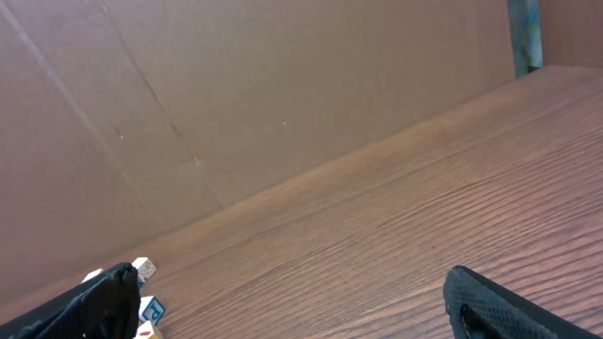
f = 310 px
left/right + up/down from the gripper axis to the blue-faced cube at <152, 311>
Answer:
19.7 cm left, 27.0 cm down
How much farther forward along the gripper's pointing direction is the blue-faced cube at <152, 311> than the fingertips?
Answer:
21.5 cm
